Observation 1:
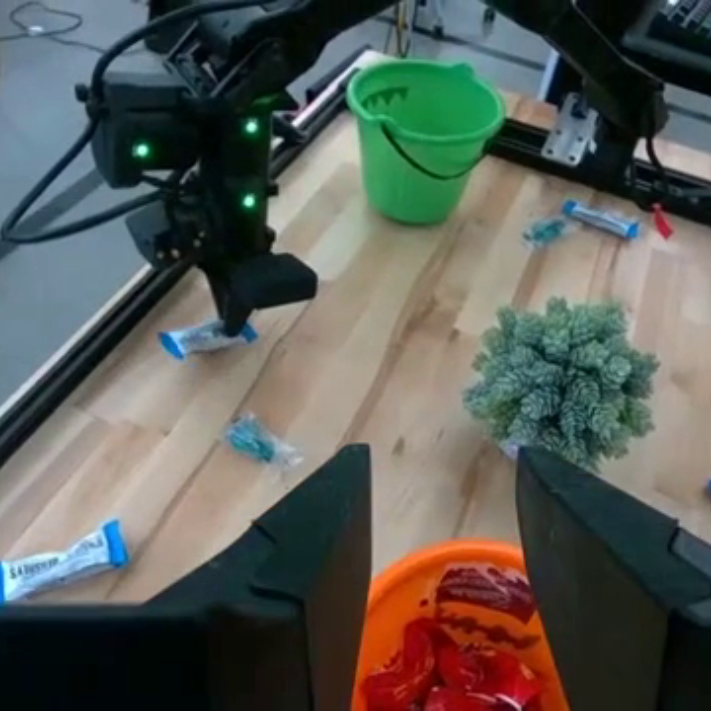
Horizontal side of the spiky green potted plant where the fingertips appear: left
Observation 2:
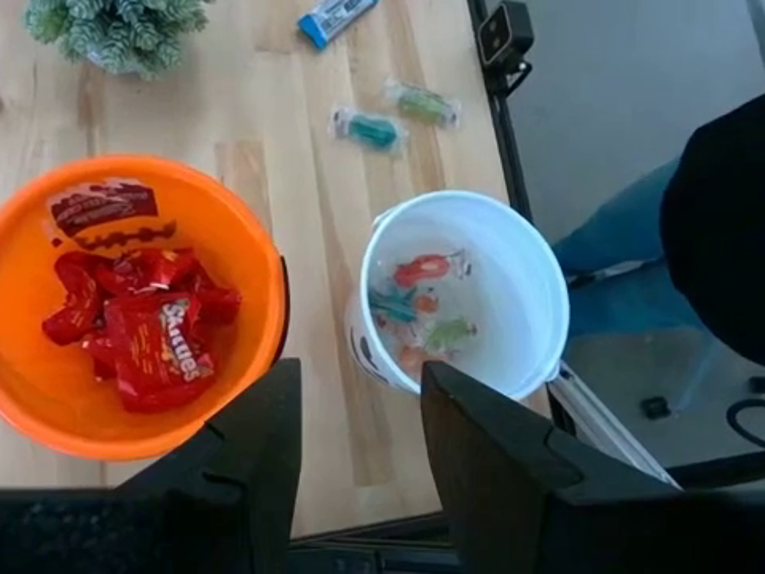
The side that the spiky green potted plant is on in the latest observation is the left.
